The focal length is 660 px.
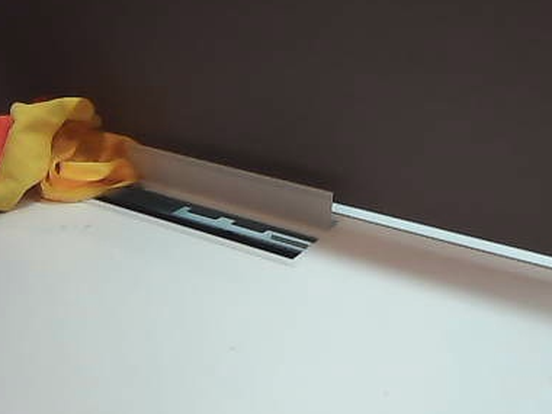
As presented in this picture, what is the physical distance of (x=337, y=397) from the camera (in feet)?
1.94

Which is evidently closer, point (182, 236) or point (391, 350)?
point (391, 350)

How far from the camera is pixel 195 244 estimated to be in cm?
86.3

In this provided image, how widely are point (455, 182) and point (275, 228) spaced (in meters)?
0.25

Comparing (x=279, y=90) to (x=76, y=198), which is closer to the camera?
(x=279, y=90)

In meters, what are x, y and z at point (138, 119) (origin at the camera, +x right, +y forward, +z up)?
(-0.206, 1.041, 0.130)

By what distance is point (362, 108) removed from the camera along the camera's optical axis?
2.669 feet

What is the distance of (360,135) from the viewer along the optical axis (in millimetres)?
833

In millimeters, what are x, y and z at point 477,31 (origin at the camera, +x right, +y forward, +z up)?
(212, 697, 185)

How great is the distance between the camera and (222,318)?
0.71 m

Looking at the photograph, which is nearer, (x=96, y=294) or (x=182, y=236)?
(x=96, y=294)

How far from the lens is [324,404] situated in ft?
1.91

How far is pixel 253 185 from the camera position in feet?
3.05

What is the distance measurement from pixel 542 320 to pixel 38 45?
2.794ft

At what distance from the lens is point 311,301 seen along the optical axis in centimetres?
73.4

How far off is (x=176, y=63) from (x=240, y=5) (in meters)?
0.14

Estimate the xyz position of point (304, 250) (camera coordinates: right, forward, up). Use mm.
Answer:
(36, 839, -55)

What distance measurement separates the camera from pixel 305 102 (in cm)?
85.8

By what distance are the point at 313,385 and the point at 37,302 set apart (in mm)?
339

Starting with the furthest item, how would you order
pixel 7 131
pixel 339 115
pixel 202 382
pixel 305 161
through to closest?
pixel 7 131
pixel 305 161
pixel 339 115
pixel 202 382

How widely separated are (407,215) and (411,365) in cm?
26.6

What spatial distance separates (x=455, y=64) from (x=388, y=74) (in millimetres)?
83

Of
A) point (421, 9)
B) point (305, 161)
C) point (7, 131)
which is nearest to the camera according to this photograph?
point (421, 9)
